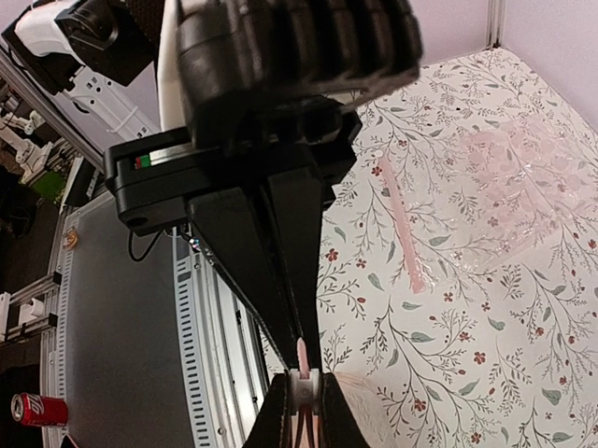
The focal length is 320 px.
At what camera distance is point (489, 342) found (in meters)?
0.340

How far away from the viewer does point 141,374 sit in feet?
1.490

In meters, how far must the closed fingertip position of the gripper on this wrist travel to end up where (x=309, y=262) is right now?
0.042

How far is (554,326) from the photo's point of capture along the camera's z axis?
315mm

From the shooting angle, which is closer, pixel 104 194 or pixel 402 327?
pixel 402 327

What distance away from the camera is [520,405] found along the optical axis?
0.285m

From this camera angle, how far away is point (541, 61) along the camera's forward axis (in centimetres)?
50.7

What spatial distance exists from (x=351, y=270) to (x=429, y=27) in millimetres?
579

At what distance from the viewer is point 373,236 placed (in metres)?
0.463

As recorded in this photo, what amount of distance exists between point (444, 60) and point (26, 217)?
339.2 cm

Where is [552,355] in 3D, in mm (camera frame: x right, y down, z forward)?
(329, 173, 299)

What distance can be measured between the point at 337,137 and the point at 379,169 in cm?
40.5

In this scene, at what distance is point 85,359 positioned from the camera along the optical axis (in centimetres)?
50.0

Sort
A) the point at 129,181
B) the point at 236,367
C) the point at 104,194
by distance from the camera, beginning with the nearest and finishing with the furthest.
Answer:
the point at 129,181 < the point at 236,367 < the point at 104,194

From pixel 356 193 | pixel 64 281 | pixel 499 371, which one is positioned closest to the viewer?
pixel 499 371

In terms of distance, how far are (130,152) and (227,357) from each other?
1.328 feet

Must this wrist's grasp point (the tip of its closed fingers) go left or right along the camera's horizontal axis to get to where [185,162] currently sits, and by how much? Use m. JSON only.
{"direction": "left", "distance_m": 0.040}

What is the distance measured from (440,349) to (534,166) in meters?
0.343

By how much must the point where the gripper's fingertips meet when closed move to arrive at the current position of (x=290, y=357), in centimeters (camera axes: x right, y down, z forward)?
(-0.5, -0.4, 1.4)

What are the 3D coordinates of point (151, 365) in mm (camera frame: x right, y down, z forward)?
(-249, 240, 459)

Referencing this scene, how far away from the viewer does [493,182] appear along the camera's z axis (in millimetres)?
441

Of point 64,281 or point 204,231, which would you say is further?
point 64,281

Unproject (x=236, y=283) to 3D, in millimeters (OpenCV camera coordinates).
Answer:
(-21, 20, 103)

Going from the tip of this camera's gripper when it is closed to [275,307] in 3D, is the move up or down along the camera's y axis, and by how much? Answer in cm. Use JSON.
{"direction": "up", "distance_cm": 2.3}

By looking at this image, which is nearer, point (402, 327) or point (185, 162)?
point (185, 162)

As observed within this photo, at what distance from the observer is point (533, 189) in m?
0.413

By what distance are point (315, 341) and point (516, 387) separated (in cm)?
36.5
